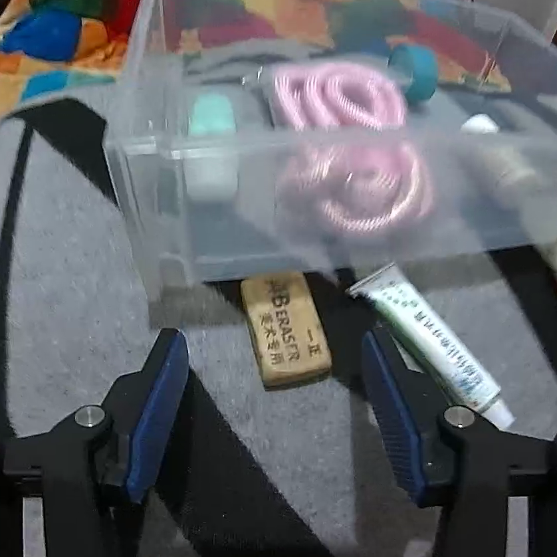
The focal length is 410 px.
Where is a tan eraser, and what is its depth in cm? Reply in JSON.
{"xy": [286, 331], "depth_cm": 13.7}
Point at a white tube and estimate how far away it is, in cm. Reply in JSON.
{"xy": [429, 337], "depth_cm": 13.9}
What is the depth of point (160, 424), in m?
0.085
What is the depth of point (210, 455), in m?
0.117
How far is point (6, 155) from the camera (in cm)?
18.9
